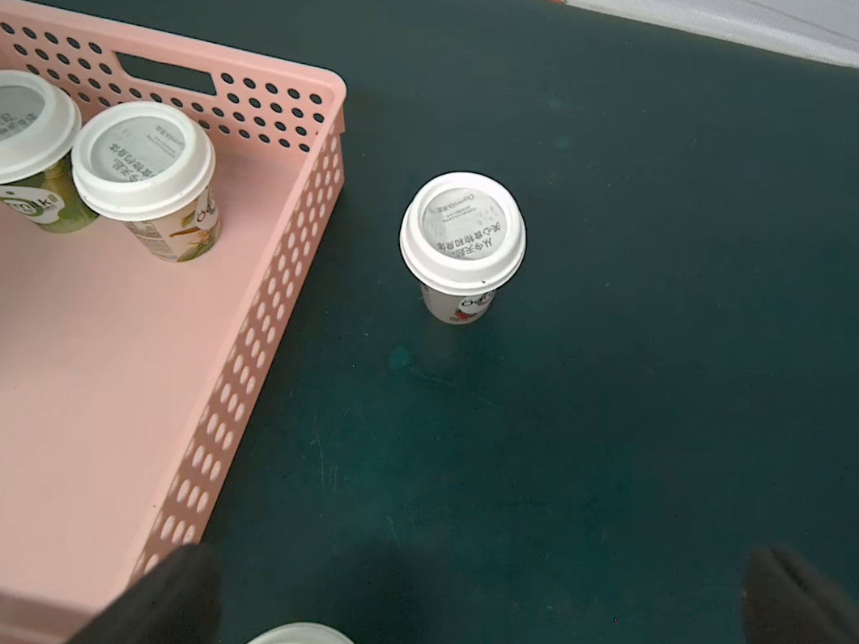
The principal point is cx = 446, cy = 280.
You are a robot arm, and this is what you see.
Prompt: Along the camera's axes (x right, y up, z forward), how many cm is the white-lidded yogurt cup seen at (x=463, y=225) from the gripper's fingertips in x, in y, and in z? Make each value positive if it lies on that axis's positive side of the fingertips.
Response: (-0.2, 7.6, 22.7)

